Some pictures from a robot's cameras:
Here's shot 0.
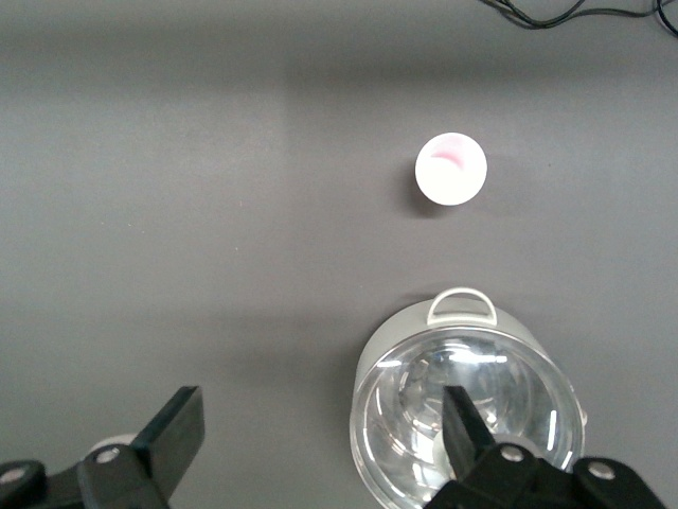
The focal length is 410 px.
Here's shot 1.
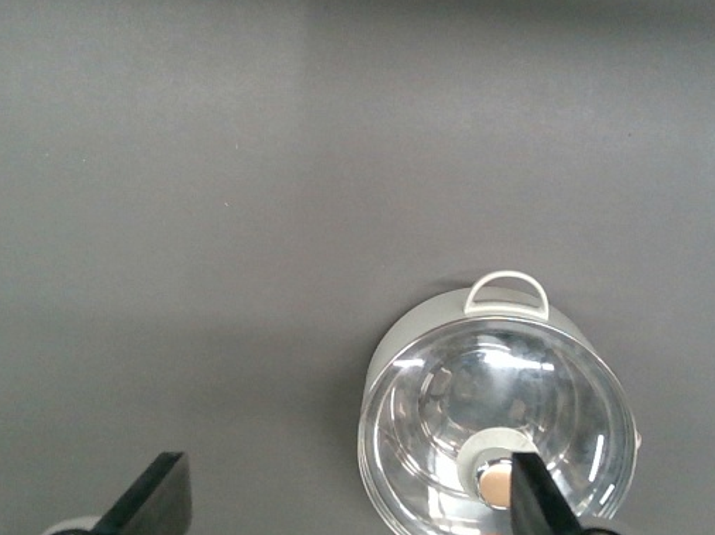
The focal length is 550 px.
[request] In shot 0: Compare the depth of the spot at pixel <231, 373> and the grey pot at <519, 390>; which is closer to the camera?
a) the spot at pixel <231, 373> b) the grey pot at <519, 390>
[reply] b
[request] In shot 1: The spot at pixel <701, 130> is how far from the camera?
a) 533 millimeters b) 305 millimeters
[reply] a
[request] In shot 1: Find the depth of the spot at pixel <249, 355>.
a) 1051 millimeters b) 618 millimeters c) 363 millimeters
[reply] b
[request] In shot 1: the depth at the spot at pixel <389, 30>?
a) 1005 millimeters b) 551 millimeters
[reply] b
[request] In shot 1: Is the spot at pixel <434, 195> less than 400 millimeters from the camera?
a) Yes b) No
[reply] b
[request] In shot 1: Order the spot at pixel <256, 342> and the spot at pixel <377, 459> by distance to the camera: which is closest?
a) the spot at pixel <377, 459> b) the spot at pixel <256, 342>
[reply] a
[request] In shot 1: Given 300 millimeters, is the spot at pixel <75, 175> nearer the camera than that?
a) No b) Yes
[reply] a
